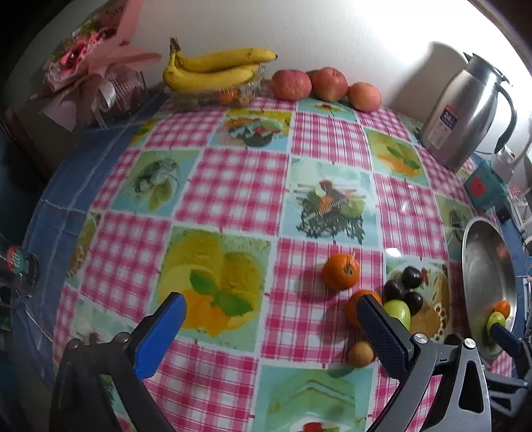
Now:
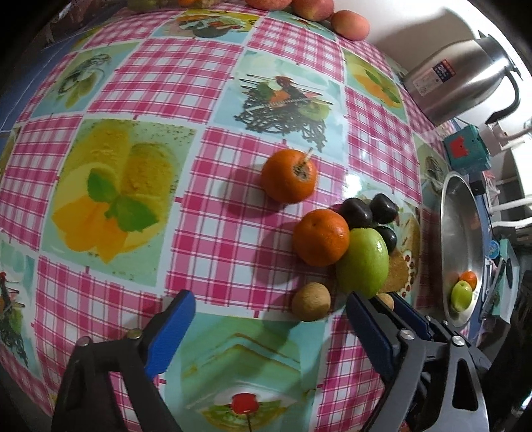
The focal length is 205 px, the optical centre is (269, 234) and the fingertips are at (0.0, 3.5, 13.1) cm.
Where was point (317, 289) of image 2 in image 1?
[365, 345]
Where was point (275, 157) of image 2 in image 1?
[330, 261]
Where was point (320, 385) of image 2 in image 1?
[370, 415]
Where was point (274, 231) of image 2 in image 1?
[334, 309]
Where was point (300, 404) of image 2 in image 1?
[353, 429]
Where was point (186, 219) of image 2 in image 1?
[274, 307]
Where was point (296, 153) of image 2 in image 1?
[344, 257]
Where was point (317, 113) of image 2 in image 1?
[355, 210]
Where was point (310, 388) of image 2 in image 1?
[362, 417]
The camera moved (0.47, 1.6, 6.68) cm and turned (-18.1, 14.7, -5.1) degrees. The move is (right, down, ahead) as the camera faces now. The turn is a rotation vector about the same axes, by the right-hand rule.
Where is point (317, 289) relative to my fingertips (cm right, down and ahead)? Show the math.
Same point in image 1: (365, 345)
Lens distortion: too large to triangulate
Depth by eye ~ 11.8 cm
Right of the camera ~ 2.9 cm
Down from the camera ~ 3.4 cm
From the fingertips = (right, down, depth) - fingertips = (2.9, 3.4, 11.8) - (0.0, 3.5, 13.1) = (2.9, -0.1, -1.3) cm
If I closed now, would that point be between the fingertips? maybe
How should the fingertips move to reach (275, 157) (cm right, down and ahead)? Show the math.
Same point in image 1: (330, 261)
Lens distortion: too large to triangulate
Depth by eye ~ 11.5 cm
Right of the camera ~ 0.4 cm
Down from the camera ~ -4.6 cm
From the fingertips = (right, down, depth) - fingertips = (0.4, -4.6, 11.5) - (0.0, 3.5, 13.1) = (0.4, -8.1, -1.6) cm
If I closed now, would that point be between the fingertips? no
